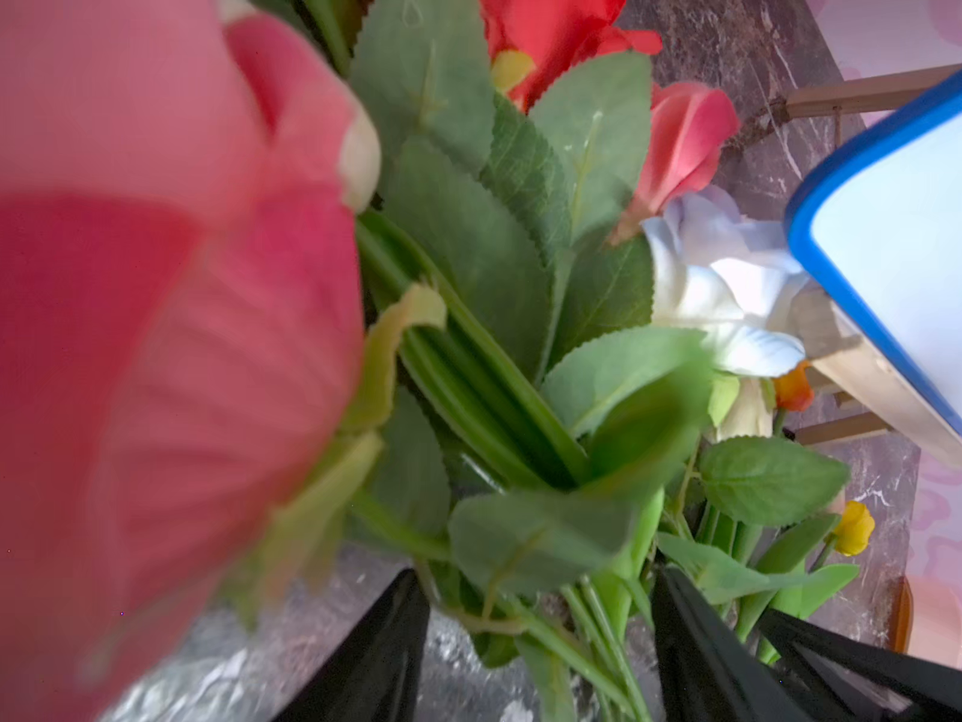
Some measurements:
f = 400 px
[request] If this photo were printed mirror-reversed across a two-page spread, which page would the blue-framed whiteboard seen at column 960, row 221 be on, left or right?
[reply] left
[request] Suppose the robot wants the blue-framed whiteboard seen at column 960, row 221 dead centre in its view. Should it rotate the camera left or right?
[reply] right
